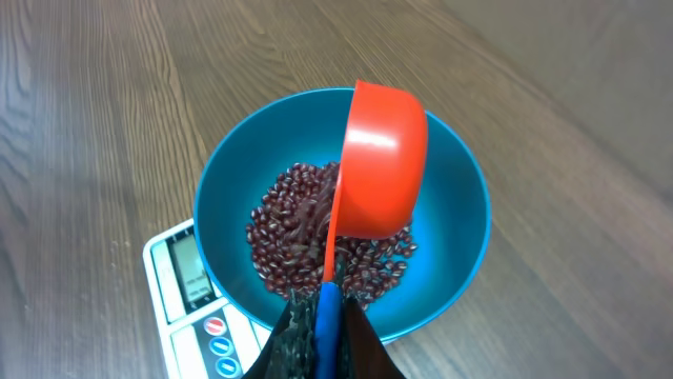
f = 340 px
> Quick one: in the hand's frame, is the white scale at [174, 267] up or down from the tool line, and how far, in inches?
3.7 inches down
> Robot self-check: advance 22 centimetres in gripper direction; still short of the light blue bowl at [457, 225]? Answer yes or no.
No
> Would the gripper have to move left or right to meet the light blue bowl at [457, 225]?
Right
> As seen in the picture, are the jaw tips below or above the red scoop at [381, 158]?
Below
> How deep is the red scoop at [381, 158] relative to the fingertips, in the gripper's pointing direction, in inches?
1.5 inches
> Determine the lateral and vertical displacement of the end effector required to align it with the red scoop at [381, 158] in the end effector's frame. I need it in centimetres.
1.6 centimetres right, then 3.2 centimetres up
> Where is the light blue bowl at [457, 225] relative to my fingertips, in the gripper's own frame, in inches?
3.0 inches right, then 1.5 inches down, then 4.5 inches forward
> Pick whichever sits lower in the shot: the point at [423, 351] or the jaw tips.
The point at [423, 351]
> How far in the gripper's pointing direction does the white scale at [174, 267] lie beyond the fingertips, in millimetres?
140 millimetres
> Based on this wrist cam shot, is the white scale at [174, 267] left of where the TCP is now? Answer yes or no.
Yes
